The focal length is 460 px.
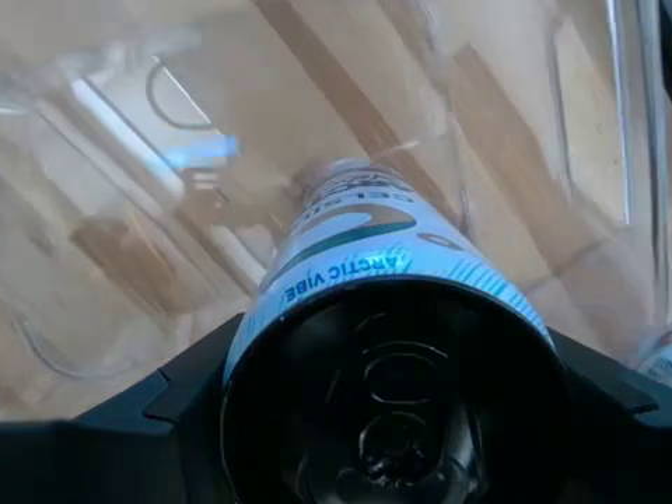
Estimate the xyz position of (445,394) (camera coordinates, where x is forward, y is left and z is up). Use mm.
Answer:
(69, -17, -22)

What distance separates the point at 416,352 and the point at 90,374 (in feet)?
0.70

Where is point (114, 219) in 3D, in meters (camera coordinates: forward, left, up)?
(0.209, 0.103, 0.015)

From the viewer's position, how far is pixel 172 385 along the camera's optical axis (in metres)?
0.07

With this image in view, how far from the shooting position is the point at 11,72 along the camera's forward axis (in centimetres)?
18.9

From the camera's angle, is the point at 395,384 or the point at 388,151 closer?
the point at 395,384

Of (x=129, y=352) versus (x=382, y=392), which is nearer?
(x=382, y=392)

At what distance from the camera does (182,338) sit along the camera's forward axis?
0.749 ft

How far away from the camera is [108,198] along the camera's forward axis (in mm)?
207

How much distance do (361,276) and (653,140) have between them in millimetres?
243

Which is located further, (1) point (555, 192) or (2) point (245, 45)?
(1) point (555, 192)

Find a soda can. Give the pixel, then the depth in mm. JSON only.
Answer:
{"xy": [366, 273], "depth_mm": 65}

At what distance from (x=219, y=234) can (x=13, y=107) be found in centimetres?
10.2

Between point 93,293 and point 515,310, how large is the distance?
208 millimetres

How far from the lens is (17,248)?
0.21 metres

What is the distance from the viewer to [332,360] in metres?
0.07

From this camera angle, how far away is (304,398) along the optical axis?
0.07m

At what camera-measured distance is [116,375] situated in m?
0.23
